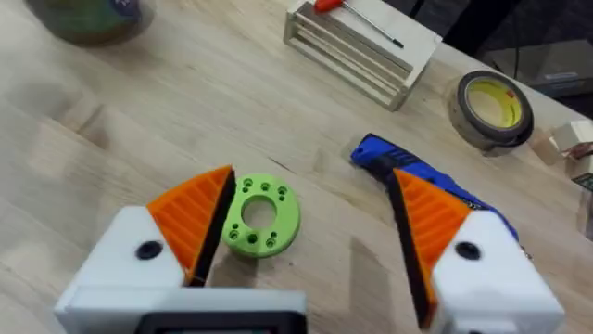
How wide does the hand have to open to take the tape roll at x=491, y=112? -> About 4.4 in.
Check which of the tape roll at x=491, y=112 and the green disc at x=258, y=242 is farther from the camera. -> the tape roll
